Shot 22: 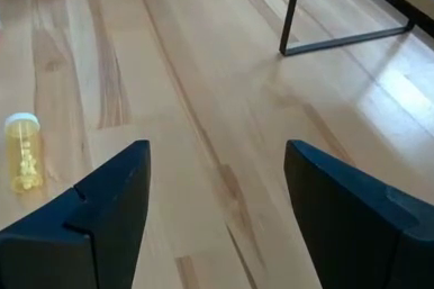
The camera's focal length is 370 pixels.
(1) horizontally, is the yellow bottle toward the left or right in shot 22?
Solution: left
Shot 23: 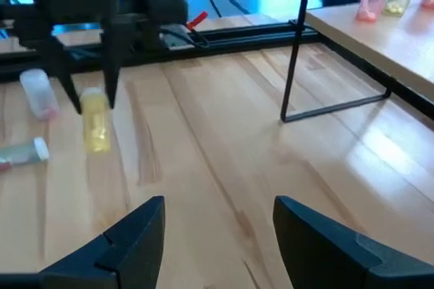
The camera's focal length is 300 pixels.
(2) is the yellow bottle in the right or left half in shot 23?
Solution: left
